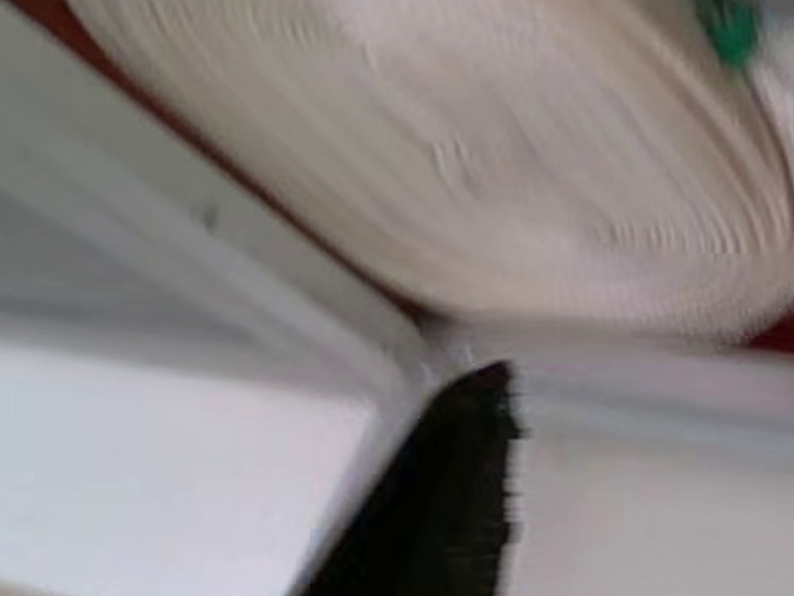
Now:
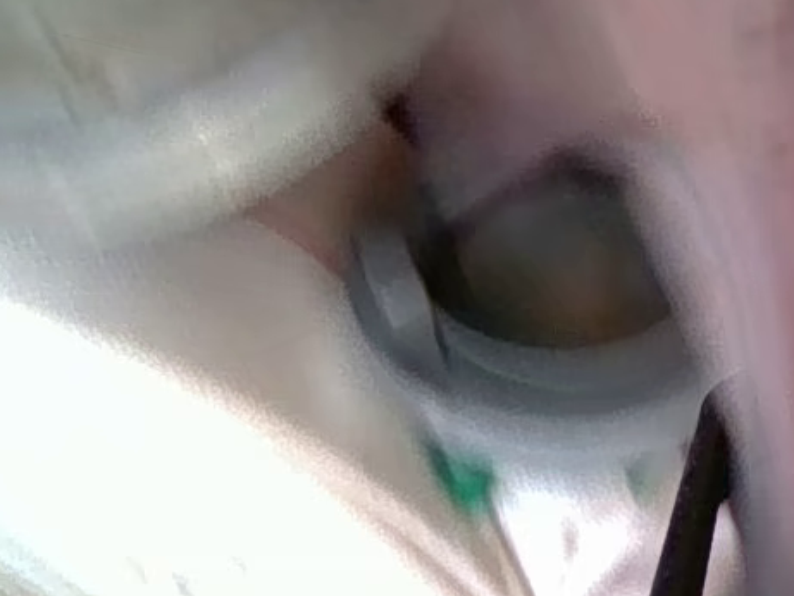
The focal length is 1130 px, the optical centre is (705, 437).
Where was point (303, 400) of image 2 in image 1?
out of view
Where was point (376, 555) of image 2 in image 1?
[656, 109]
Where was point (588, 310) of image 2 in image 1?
out of view
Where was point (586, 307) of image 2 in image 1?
out of view
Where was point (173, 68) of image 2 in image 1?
out of view
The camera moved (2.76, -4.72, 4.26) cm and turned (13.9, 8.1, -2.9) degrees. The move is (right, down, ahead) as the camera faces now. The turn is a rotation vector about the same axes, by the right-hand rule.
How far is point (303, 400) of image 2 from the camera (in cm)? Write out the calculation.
In image 1: out of view, so can't triangulate
Depth ≈ 26.5 cm
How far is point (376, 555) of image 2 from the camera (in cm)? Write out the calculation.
In image 1: (656, 109)
Lens distortion: small
Without the rotation = (656, 109) rotated by (-13.9, -8.1, 2.9) degrees = (508, 384)
Disparity in y = 384 − 555 = -171 px
Pixels from centre = 384 − 437 = -53 px
Depth = (focal length × move down − pixels from centre × move ahead) / disparity = (1130 × (-4.72) − (-53) × 4.26) / (-171) = (-5333.6 − (-225.78)) / (-171) = -5107.82 / (-171) = 29.9 cm
